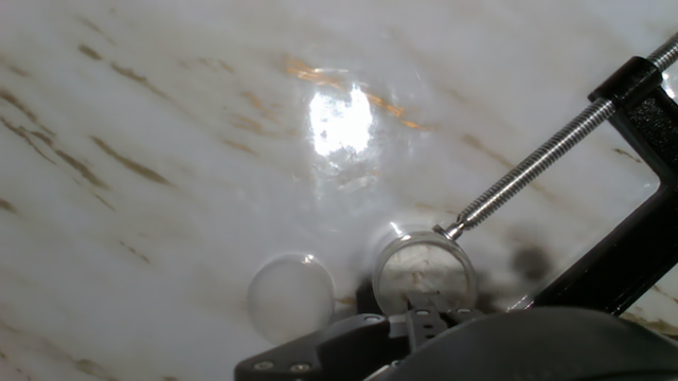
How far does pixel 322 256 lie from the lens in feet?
1.218

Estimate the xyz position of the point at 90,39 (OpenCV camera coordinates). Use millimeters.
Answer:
(-199, -119, 375)

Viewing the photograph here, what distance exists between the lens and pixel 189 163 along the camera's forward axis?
37.4cm

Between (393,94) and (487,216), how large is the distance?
0.118 metres

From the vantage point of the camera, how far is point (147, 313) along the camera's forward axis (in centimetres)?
37.5

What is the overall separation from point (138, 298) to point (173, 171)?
10.3 centimetres

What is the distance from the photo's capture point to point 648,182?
0.365m

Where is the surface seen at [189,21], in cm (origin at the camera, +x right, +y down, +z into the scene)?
(-12.1, -13.3, 37.3)

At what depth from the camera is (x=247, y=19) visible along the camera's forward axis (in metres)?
0.372

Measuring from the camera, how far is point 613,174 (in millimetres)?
365

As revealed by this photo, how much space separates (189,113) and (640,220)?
35.3 cm

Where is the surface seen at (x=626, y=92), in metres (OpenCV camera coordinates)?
(0.204, -0.073, 0.349)

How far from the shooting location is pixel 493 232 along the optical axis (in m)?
0.368

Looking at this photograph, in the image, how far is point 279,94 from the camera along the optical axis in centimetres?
37.1

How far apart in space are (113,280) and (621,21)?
438mm

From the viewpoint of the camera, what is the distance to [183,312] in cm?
37.4

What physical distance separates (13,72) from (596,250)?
0.473 m

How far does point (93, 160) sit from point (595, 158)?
38.7cm
